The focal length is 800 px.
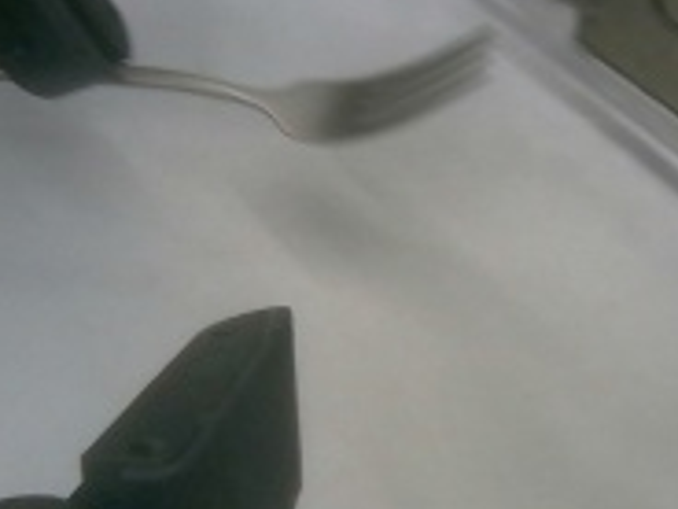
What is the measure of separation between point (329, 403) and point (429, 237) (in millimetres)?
58

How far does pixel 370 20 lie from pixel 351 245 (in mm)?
99

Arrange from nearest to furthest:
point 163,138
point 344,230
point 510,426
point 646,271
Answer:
point 510,426 < point 646,271 < point 344,230 < point 163,138

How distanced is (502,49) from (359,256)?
0.10 metres

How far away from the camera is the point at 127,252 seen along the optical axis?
0.24 m

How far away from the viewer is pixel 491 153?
250mm

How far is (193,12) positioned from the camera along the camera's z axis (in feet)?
1.00

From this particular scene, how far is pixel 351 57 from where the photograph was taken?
0.924 feet

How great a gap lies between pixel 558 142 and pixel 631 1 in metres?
0.05

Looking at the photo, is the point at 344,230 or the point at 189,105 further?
the point at 189,105

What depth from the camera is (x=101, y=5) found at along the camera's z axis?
0.23 metres

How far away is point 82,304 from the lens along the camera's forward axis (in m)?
0.23

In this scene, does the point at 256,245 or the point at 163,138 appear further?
the point at 163,138

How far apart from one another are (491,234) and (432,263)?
0.066 ft

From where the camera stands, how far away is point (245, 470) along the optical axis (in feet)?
0.27

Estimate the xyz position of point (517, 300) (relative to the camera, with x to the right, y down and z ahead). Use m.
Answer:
(0.050, 0.013, 0.219)

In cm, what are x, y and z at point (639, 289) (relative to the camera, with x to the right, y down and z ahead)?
(8.4, 1.0, 21.6)

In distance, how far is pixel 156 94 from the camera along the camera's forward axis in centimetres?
28.0

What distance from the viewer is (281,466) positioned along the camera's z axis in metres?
0.09

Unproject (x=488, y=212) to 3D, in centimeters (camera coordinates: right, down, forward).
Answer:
(4.5, -1.3, 23.7)

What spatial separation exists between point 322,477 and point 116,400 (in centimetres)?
5.9

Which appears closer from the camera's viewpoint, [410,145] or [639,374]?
[639,374]

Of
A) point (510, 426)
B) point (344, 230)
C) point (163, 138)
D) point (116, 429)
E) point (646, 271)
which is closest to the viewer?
point (116, 429)
